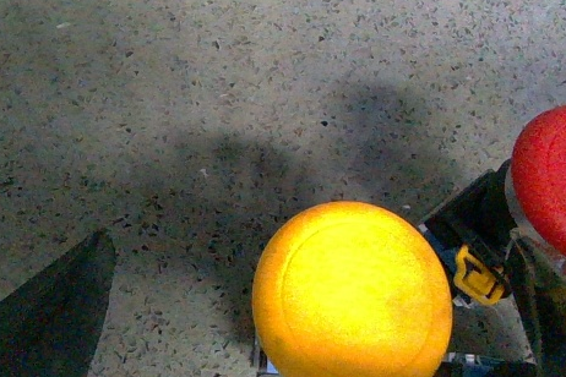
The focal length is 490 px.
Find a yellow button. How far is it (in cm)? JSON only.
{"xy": [352, 298], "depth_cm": 8.6}
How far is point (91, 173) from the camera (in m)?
0.170
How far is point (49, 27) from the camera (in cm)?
19.6
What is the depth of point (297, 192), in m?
0.171
